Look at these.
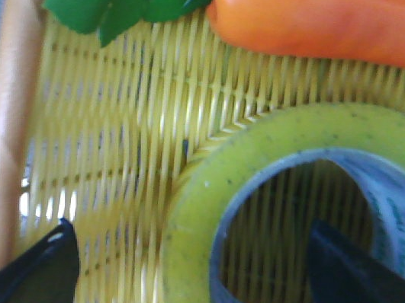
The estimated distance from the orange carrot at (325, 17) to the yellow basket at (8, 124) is 0.115 metres.
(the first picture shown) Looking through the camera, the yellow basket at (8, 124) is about 0.111 metres away.
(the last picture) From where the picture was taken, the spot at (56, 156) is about 0.127 metres away.
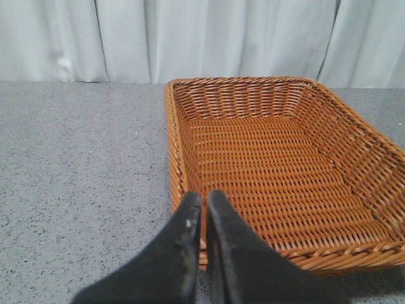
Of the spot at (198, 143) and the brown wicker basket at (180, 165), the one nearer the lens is the brown wicker basket at (180, 165).
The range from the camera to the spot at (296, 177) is 0.370 metres.
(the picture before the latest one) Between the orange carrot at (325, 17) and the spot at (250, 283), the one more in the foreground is the orange carrot at (325, 17).
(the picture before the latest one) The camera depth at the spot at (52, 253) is 0.095 metres.
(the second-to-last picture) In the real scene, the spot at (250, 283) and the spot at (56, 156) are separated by 0.105 metres, point to point.
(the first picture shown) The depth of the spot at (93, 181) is 0.145 metres.
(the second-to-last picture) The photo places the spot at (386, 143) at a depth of 0.126 metres.
